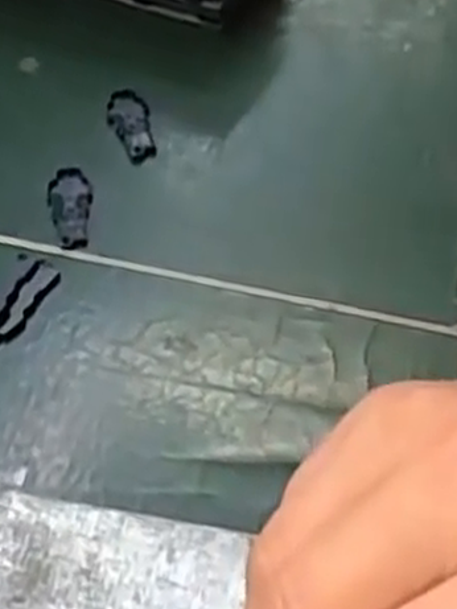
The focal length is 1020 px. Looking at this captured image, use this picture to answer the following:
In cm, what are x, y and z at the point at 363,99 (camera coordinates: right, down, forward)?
(6.4, -9.7, 48.5)

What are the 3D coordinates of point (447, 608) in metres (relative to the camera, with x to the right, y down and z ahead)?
(0.035, 0.049, 0.174)

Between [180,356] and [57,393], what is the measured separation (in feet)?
0.135

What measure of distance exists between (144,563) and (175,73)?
0.770 feet

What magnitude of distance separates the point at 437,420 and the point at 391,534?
2.3cm

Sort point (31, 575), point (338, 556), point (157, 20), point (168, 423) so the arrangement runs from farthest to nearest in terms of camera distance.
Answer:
1. point (157, 20)
2. point (168, 423)
3. point (31, 575)
4. point (338, 556)

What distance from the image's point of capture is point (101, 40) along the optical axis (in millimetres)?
449

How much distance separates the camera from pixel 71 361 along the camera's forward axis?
0.331m

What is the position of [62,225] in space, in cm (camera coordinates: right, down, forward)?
(-6.2, -2.9, 37.4)

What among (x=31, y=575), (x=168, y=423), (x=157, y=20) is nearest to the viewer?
(x=31, y=575)

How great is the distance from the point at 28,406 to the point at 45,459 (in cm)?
2.1

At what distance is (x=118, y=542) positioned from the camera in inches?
10.33

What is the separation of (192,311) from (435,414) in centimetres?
15.4

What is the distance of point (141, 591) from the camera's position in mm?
255

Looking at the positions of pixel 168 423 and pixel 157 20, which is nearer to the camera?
pixel 168 423

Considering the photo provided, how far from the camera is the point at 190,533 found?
264 millimetres

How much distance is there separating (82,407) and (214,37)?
0.637 ft

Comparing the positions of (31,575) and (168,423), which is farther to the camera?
(168,423)

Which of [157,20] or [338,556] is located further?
[157,20]

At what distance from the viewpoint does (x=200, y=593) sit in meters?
0.255

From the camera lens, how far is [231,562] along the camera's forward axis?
0.260 metres

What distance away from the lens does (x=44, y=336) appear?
1.104 feet

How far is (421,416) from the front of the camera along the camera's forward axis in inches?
7.76
